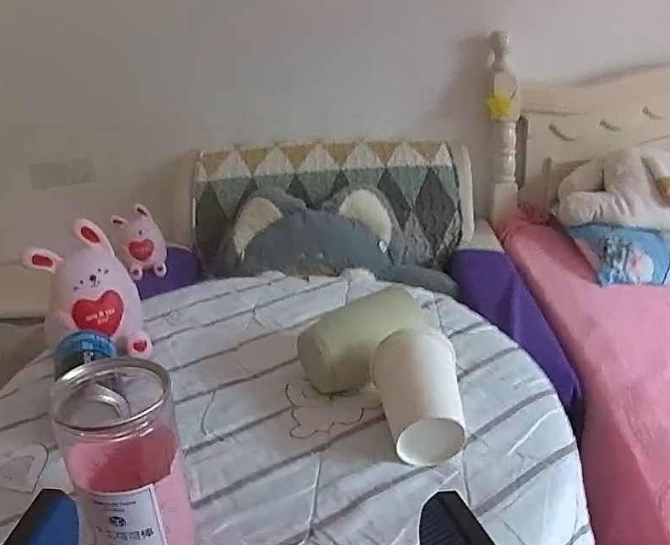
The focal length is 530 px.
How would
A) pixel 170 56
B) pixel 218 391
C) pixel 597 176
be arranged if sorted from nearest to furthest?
pixel 218 391 → pixel 597 176 → pixel 170 56

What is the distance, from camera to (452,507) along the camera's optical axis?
104 millimetres

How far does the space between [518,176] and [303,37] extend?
0.685 metres

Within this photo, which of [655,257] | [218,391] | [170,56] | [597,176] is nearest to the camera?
[218,391]

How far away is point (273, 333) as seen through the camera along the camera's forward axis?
573mm

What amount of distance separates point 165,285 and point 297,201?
356 mm

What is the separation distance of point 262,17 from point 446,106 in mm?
544

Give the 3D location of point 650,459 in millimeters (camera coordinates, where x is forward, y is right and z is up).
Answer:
(567, 423, -216)

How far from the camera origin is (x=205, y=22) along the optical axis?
133.2 cm

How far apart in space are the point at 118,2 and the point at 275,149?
0.663m

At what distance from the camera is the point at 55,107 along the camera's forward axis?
1.439 metres

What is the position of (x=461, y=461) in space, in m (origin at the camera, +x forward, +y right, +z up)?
(0.374, 0.100, -0.138)

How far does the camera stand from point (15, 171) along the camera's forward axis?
1.525 metres

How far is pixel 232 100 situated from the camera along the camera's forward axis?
1.411 m

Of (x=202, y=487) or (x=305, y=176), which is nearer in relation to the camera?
(x=202, y=487)

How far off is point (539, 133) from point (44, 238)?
1.580 meters

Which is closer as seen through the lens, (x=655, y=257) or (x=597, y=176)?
(x=655, y=257)

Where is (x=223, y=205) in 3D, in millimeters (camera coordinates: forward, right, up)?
(1303, -275, 173)

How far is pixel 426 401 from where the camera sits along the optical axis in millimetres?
367

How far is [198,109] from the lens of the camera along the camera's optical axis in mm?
1426

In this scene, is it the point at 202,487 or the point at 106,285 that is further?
the point at 106,285

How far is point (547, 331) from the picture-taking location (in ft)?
2.827

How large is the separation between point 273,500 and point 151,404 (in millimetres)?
141
